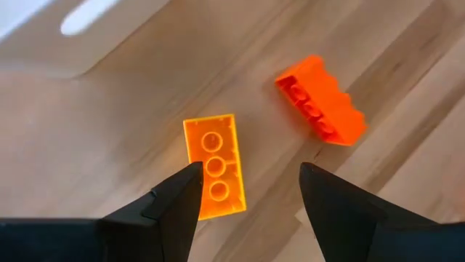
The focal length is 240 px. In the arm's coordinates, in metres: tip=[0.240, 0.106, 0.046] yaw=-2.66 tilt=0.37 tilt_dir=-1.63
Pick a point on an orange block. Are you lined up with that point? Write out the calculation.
Orange block: at (211, 135)
Spot straight below the gripper: (238, 161)
Offset right in the image ~ -0.017 m
Offset up in the image ~ 0.017 m
Image right, in the arm's axes = (cos(yaw), sin(yaw)) = (cos(-2.66), sin(-2.66)) = (-0.886, -0.463)
Image up, in the arm's axes = (-sin(yaw), cos(yaw)) = (0.463, -0.886)
Move = offset right * image right + offset up * image up = -0.017 * (-0.886, -0.463) + 0.017 * (0.463, -0.886) = (0.023, -0.007) m
Goal = tip + move = (0.240, 0.106) + (0.023, -0.007) = (0.263, 0.099) m
Distance to move = sqrt(0.023**2 + (-0.007)**2) = 0.024 m
Lined up (within 0.02 m)? 0.024 >= 0.02, so no
